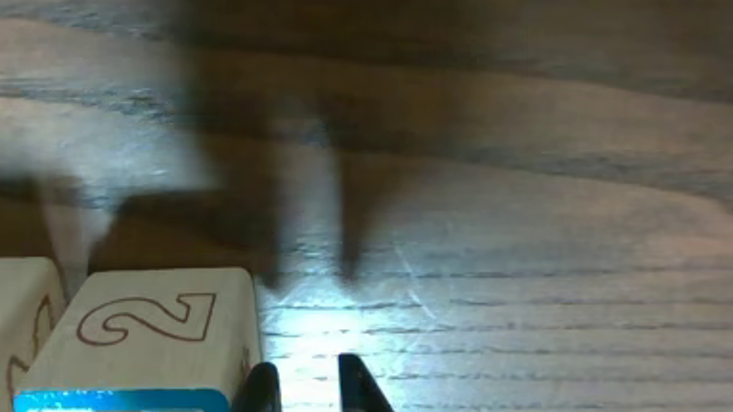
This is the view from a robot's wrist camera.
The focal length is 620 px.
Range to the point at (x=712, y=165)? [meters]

0.105

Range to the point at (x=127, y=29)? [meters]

0.088

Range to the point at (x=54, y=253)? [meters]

0.102

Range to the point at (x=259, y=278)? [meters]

0.107

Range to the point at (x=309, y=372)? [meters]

0.116

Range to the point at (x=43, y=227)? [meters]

0.100

